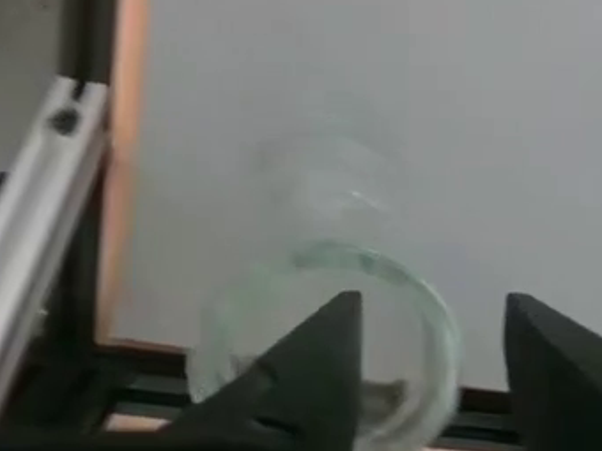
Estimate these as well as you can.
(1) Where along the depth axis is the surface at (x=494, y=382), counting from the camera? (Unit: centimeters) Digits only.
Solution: 25.1
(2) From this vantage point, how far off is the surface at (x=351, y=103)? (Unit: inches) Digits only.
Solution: 8.8
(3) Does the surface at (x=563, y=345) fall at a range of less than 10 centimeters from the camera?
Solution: Yes.
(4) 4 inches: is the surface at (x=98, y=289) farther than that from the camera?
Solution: Yes.
